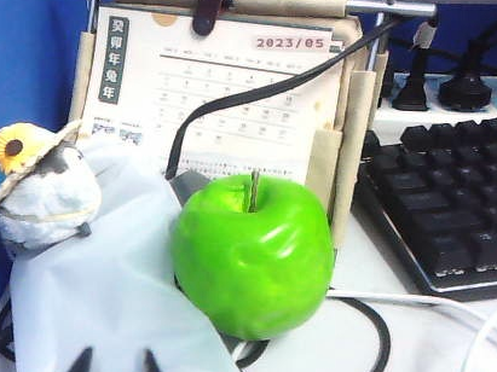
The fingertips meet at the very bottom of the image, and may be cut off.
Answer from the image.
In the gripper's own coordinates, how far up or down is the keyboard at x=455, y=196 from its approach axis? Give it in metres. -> Down 0.117 metres
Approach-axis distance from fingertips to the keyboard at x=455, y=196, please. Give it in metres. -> 0.217 metres
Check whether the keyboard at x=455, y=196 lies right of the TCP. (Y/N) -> Y
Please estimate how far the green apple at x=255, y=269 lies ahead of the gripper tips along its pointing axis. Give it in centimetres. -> 12.1 centimetres
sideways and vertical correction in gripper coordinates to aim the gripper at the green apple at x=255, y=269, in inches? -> Right 1.8 inches / down 3.6 inches
